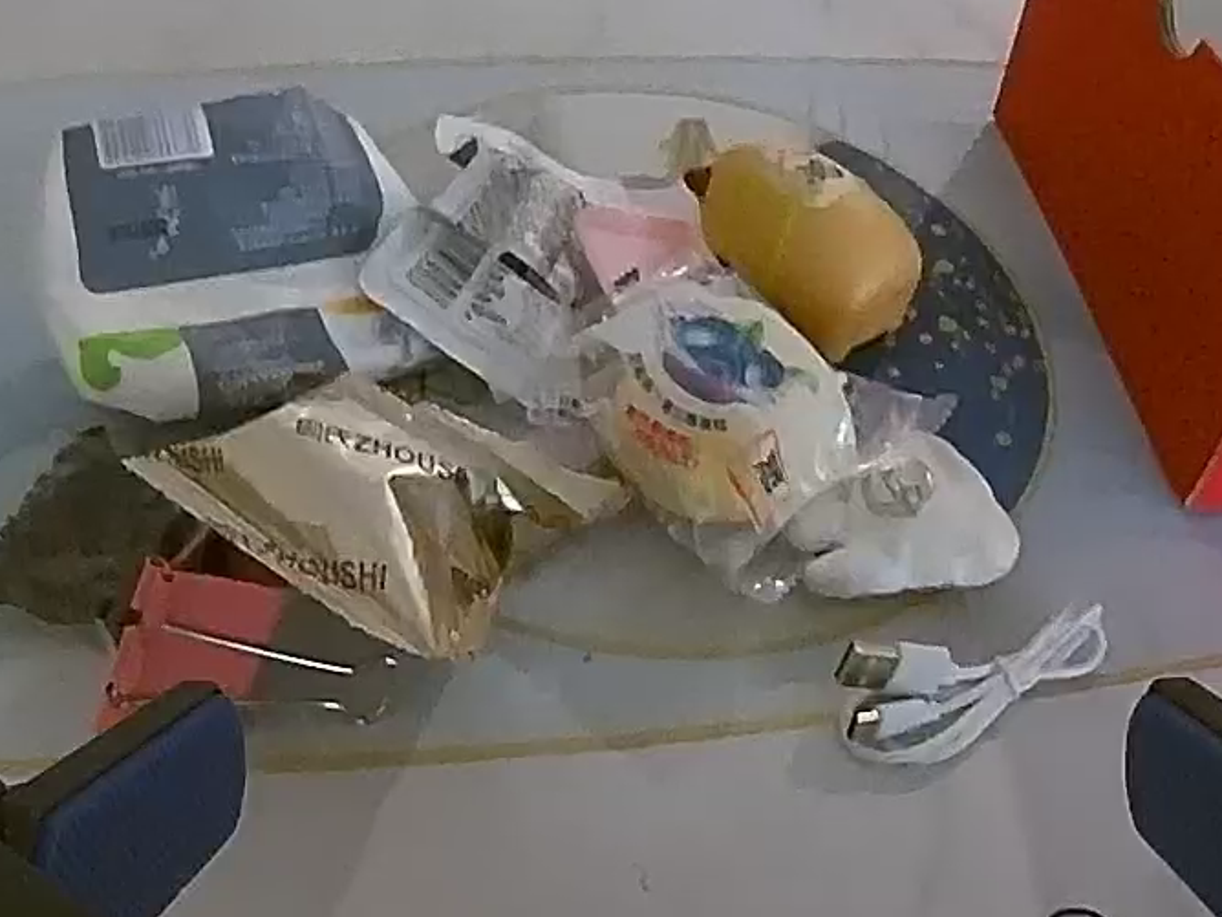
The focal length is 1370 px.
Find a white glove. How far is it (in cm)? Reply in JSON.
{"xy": [906, 531], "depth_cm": 34.2}
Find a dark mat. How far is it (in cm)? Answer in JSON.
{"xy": [979, 321], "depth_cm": 44.0}
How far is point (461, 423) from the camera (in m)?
0.351
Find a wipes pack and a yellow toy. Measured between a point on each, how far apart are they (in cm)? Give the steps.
Wipes pack: at (211, 229), depth ~ 35.2 cm
Yellow toy: at (814, 248), depth ~ 39.6 cm
Gap in the image plane ~ 16.6 cm
Depth gap = 39.6 - 35.2 = 4.4 cm
Total distance = sqrt(gap in the image plane**2 + depth gap**2) = sqrt(16.6**2 + 4.4**2) = 17.2 cm
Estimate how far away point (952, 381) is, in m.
0.417
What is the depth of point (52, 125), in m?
0.458
